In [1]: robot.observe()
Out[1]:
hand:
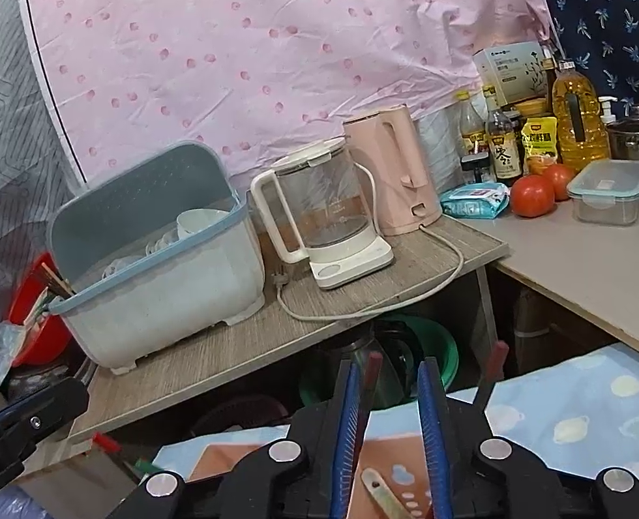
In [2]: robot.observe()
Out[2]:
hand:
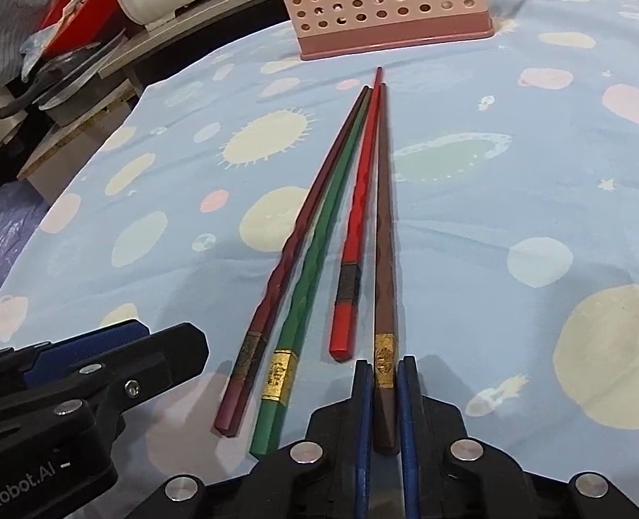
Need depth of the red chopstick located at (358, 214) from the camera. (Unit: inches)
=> 7.0in
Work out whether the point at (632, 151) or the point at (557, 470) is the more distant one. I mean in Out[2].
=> the point at (632, 151)
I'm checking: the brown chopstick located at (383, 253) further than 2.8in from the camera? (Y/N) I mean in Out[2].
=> Y
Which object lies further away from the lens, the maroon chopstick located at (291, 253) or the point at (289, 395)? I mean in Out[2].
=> the maroon chopstick located at (291, 253)
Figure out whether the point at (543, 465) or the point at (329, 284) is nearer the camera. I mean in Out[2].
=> the point at (543, 465)
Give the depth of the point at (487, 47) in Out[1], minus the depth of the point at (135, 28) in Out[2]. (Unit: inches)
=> 5.9in
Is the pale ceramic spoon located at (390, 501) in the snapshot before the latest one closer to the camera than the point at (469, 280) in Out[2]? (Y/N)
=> N
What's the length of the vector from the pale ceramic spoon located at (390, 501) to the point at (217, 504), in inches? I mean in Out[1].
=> 9.1in
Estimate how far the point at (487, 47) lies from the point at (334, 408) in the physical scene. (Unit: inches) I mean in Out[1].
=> 43.3in
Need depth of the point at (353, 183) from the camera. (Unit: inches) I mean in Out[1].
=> 28.5in
